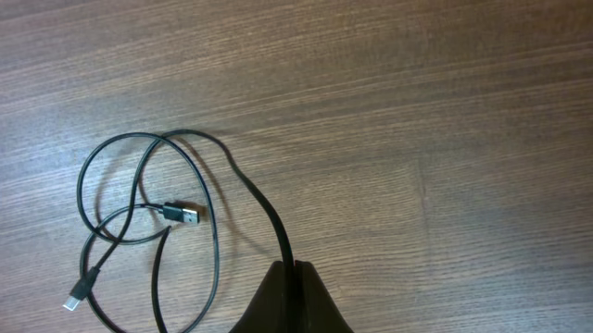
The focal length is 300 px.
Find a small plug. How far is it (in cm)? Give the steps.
Pixel: (83, 287)
Endpoints: (67, 308), (97, 268)
Apparent span = √((97 − 67)² + (308 − 268)²) = 50 px
Physical span ≈ 4.3 cm
Depth = focal length × physical span ÷ apparent span = 300 × 4.3 ÷ 50 = 25.8 cm
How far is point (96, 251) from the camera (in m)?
0.251
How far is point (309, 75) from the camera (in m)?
0.243
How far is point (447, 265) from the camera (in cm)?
23.6
